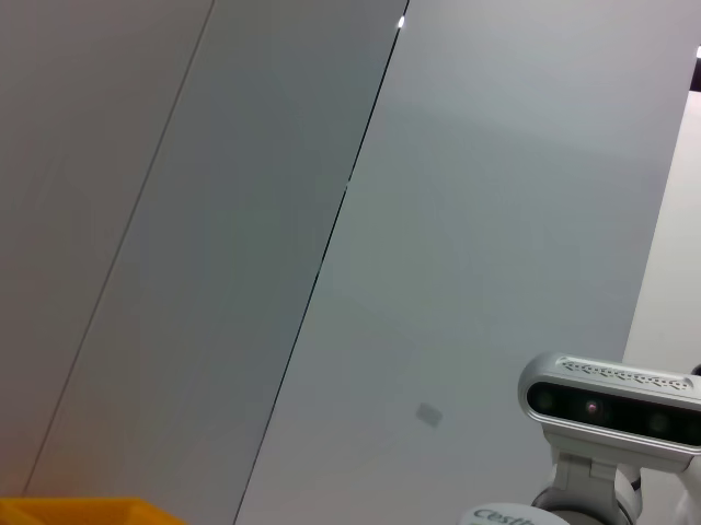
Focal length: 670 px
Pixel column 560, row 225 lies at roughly 0.844 m from the camera.
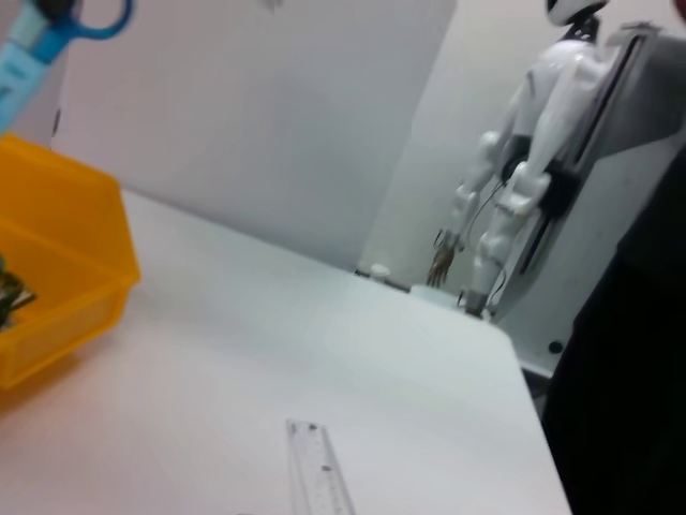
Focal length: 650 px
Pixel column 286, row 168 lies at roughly 0.779 m from the camera.
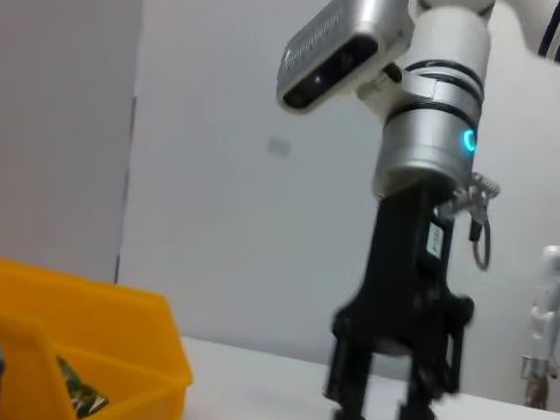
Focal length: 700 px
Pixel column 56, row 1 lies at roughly 0.715 m from the camera.
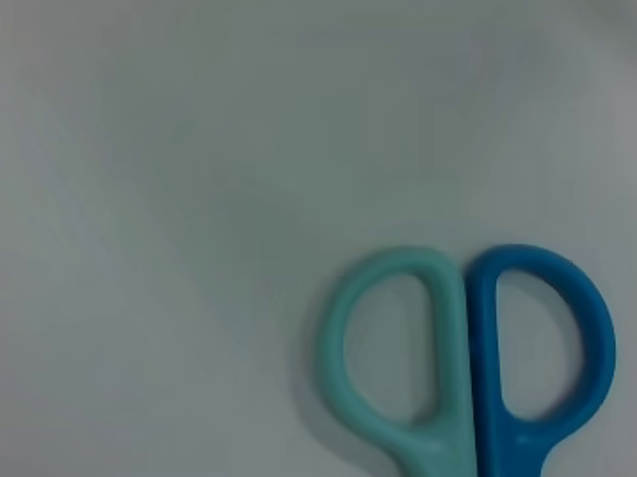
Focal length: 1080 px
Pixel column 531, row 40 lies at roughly 0.207 m from the camera.
